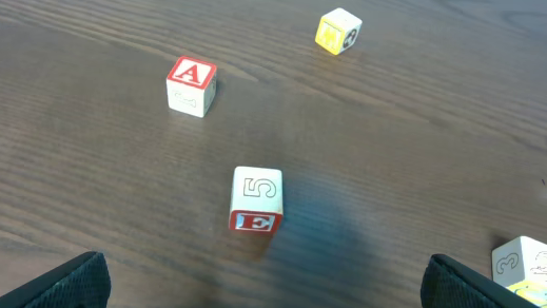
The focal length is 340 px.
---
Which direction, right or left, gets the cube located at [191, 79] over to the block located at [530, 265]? right
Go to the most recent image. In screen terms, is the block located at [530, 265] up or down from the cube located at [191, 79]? down
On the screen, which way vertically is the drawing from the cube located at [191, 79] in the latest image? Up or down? down
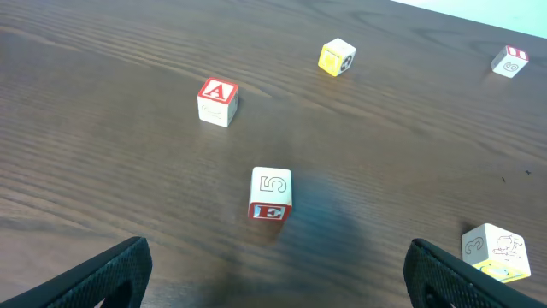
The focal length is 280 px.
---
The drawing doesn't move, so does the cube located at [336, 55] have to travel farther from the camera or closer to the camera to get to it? closer
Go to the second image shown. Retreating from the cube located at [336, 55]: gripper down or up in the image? down
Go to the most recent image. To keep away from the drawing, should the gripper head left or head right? left
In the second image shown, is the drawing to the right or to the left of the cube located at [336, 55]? right
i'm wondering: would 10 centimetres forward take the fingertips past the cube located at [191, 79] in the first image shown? nope
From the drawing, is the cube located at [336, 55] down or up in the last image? up
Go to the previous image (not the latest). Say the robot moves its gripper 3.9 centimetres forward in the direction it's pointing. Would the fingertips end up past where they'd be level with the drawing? nope
